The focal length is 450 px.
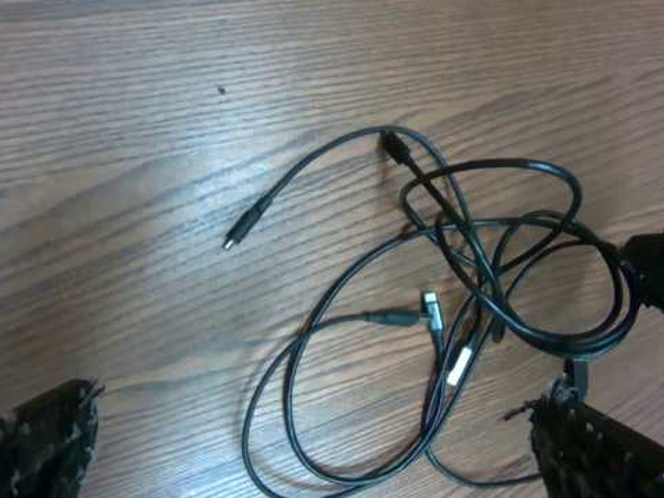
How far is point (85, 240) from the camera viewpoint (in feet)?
0.810

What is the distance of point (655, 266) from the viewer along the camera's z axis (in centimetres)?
22.8

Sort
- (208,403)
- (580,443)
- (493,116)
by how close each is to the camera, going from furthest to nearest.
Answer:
(493,116), (208,403), (580,443)

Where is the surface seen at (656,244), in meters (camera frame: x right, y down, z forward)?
(0.167, -0.002, 0.233)

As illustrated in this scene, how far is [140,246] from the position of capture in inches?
10.14

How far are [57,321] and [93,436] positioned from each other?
0.181 m

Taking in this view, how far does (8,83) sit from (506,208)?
33.3 cm

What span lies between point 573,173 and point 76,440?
1.287ft

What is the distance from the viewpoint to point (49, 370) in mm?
244

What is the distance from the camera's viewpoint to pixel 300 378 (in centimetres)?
29.8

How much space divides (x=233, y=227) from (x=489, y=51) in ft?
0.756

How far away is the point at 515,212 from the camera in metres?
0.354

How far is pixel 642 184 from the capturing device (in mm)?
403

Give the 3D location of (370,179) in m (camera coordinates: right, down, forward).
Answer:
(0.026, -0.047, 0.307)

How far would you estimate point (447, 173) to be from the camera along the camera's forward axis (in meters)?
0.323

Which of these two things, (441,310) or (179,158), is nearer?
(179,158)

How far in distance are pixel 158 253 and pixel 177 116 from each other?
3.19 inches

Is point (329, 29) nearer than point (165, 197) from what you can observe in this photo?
No

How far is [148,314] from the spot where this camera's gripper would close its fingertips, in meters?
0.197

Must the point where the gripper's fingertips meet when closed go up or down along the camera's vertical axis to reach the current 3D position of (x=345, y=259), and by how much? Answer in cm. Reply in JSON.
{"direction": "up", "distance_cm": 2.7}

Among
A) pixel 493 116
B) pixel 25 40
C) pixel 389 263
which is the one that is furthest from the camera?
pixel 493 116

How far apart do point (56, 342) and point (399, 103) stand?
0.260 m

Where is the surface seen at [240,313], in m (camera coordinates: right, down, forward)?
(-0.058, 0.040, 0.281)

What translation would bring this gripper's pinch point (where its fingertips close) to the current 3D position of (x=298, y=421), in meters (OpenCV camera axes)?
(-0.019, 0.081, 0.204)

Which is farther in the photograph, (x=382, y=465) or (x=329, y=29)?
(x=382, y=465)

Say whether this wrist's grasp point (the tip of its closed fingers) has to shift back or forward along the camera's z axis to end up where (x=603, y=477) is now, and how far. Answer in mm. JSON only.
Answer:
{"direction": "back", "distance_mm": 20}

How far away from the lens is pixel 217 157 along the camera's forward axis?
0.270m
